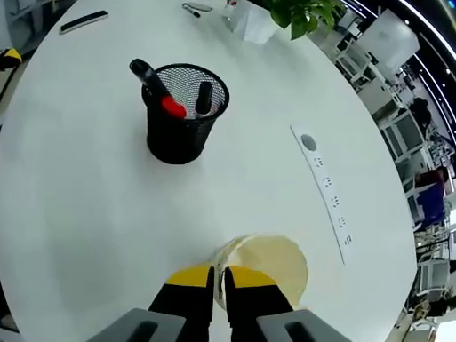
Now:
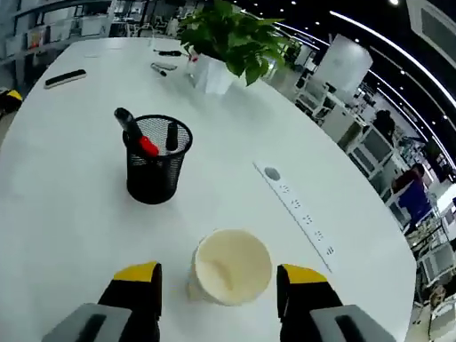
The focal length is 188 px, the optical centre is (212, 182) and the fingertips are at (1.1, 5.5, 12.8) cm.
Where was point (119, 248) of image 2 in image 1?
[138, 215]
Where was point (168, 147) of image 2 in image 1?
[198, 110]
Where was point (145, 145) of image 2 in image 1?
[169, 105]
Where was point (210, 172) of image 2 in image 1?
[243, 132]
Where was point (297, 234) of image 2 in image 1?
[322, 217]
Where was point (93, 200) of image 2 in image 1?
[109, 159]
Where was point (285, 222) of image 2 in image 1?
[313, 201]
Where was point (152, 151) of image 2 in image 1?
[178, 113]
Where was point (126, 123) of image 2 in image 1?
[145, 79]
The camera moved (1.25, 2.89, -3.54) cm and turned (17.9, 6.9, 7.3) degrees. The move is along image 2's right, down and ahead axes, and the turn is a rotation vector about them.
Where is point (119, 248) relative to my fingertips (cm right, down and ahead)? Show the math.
Match in image 1: (138, 215)
Lens distortion: too large to triangulate
Estimated depth ≈ 20.4 cm
Right of the camera ≈ -11.7 cm
Down from the camera ≈ 8.2 cm
From the fingertips = (right, down, depth) - fingertips = (-11.7, 8.2, 20.4) - (1.1, 5.5, 12.8) = (-12.8, 2.7, 7.6) cm
Would the fingertips close on that exact spot? no
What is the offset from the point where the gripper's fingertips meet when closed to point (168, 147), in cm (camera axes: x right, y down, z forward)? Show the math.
Match in image 1: (198, 110)
Lens distortion: too large to triangulate
Estimated depth ≈ 20.1 cm
Right of the camera ≈ -4.9 cm
Down from the camera ≈ -3.9 cm
From the fingertips = (right, down, depth) - fingertips = (-4.9, -3.9, 20.1) - (1.1, 5.5, 12.8) = (-6.0, -9.4, 7.3) cm
Would the fingertips close on that exact spot? no
